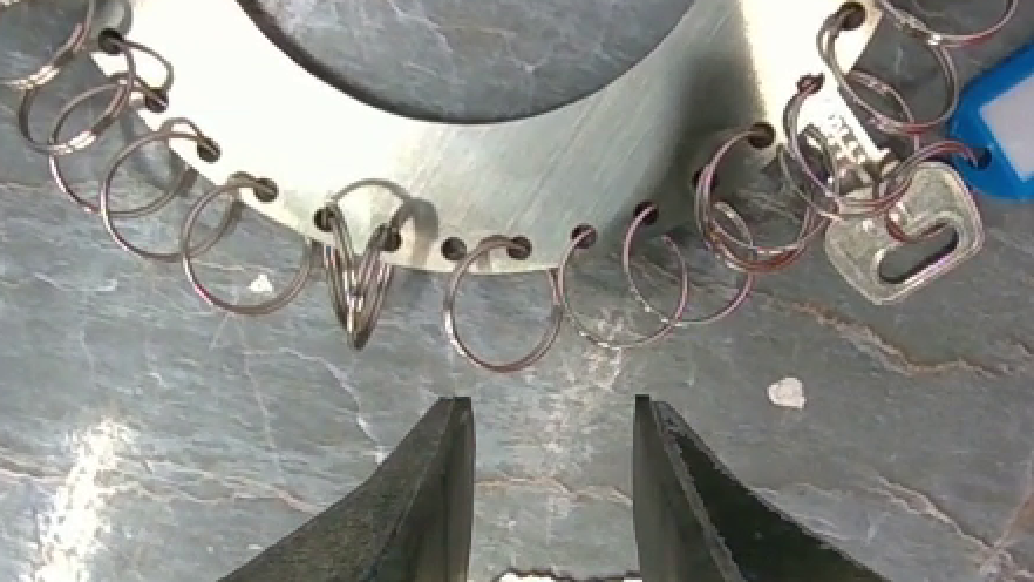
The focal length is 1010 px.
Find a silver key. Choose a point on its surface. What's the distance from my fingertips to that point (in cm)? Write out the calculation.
Where the fingertips would meet: pixel (551, 425), depth ≈ 14.9 cm
Silver key: pixel (939, 214), depth ≈ 17.1 cm
Ahead = object depth - fingertip depth = 17.1 - 14.9 = 2.2 cm
Right of the fingertips ≈ 6.5 cm
Down from the fingertips ≈ -3.3 cm
Straight-line distance = √(ahead² + right² + down²) = √(2.2² + 6.5² + (-3.3)²) = 7.6 cm
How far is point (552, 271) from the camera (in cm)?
18.0
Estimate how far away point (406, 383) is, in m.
0.191
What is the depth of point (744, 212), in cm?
17.4
